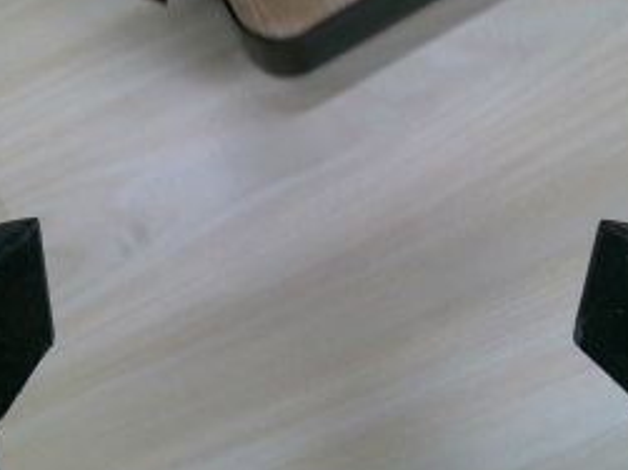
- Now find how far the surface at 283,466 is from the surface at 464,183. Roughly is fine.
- They're about 12 cm apart.
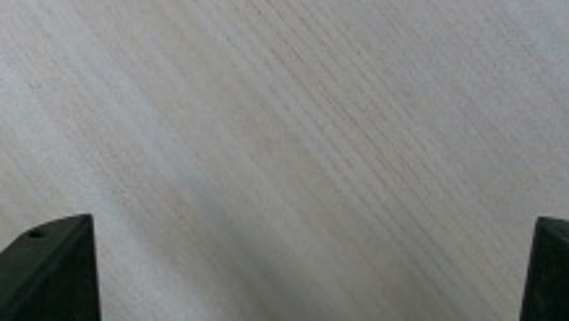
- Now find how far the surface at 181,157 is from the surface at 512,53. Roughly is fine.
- They're about 8 cm apart.
